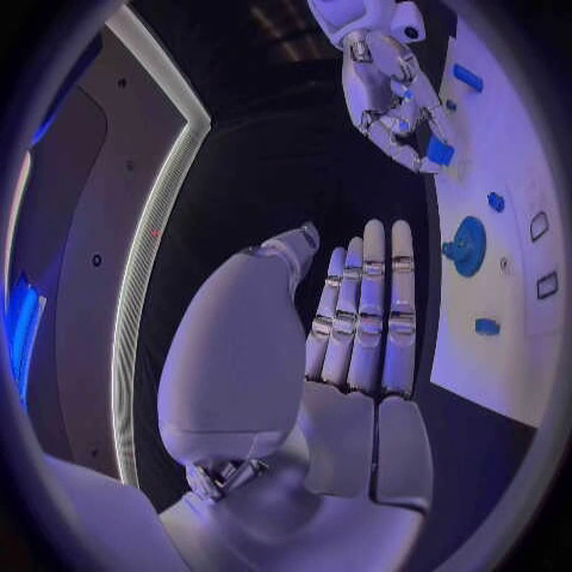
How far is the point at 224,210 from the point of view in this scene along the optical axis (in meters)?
0.884

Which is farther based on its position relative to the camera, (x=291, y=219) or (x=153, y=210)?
(x=153, y=210)

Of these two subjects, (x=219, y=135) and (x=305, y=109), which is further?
(x=219, y=135)

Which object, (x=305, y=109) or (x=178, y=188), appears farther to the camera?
(x=178, y=188)

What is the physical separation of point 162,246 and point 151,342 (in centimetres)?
66.4

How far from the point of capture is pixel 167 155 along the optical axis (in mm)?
1258

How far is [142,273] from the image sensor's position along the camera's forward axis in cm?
111.1

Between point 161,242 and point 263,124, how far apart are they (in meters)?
1.187

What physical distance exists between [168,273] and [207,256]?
0.455m

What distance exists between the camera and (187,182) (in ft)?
4.162

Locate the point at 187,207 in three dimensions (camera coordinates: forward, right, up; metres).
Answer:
(1.115, -0.816, 0.504)

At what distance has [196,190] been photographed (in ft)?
3.718

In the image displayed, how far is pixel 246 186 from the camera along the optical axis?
859 mm

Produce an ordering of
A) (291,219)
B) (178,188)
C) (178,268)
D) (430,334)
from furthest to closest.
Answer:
(178,188)
(178,268)
(291,219)
(430,334)

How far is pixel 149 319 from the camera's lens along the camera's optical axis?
992mm

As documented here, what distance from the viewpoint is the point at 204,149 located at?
1.332m

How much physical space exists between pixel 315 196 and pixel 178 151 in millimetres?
1751

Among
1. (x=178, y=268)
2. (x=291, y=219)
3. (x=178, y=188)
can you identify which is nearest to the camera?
(x=291, y=219)

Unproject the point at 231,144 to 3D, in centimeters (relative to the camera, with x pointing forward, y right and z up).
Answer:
(109.3, -46.1, 92.1)

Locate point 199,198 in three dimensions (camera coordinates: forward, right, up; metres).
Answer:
(1.065, -0.676, 0.532)

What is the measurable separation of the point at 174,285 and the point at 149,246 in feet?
2.117

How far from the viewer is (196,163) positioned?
51.73 inches

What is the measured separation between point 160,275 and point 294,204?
3.697 ft
